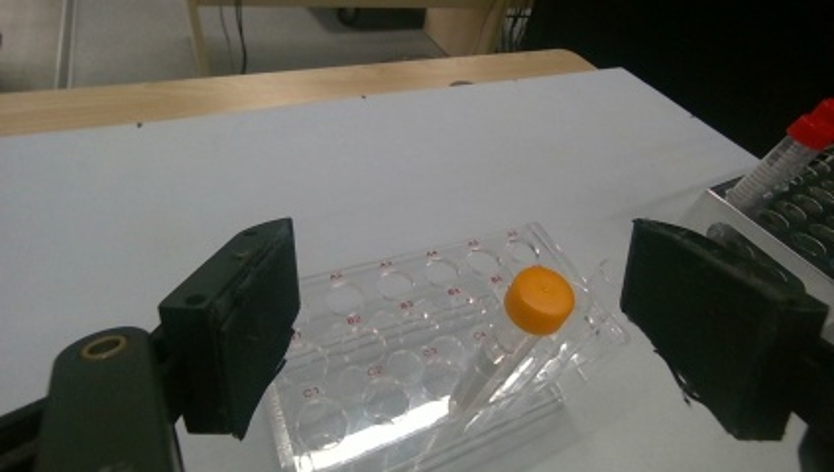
The real width of the orange cap is roughly 2.0 centimetres.
The orange cap sits 13.7 centimetres from the camera.
